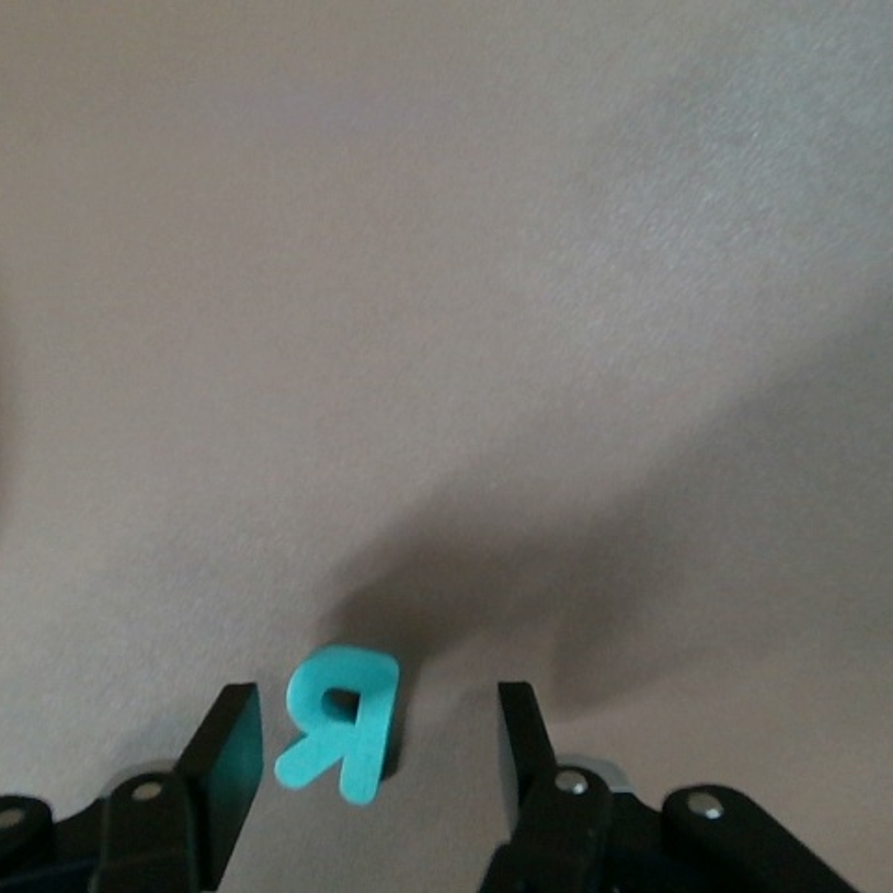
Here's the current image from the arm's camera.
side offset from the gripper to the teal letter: 8 mm left
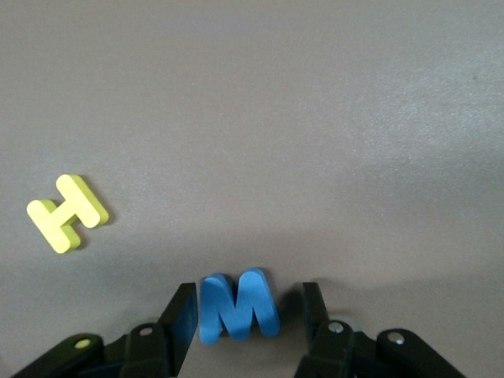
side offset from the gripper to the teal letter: 13 mm left
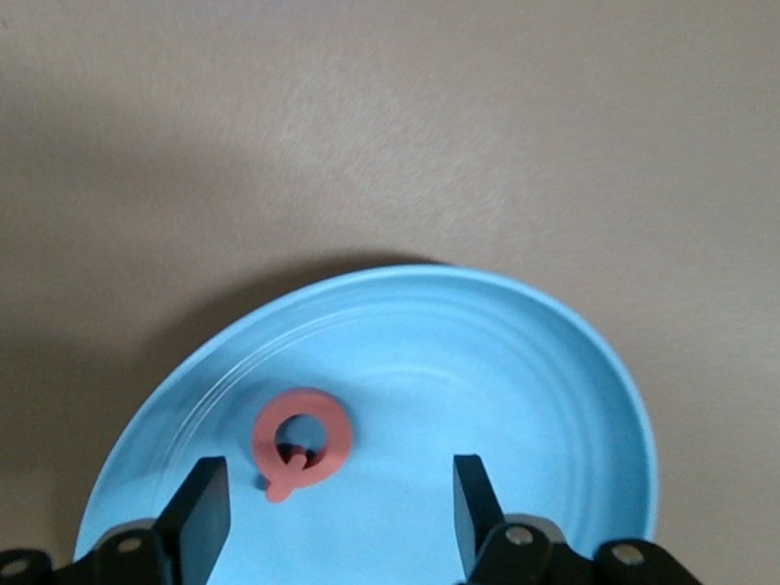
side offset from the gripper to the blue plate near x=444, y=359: 34 mm right
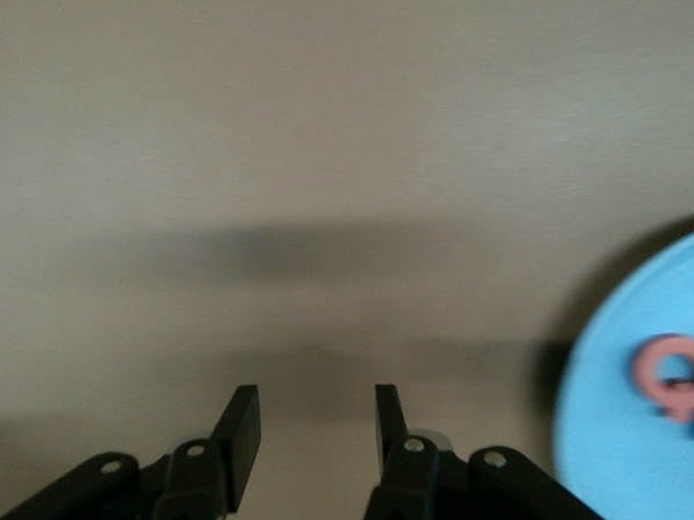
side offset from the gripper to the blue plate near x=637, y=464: 146 mm right
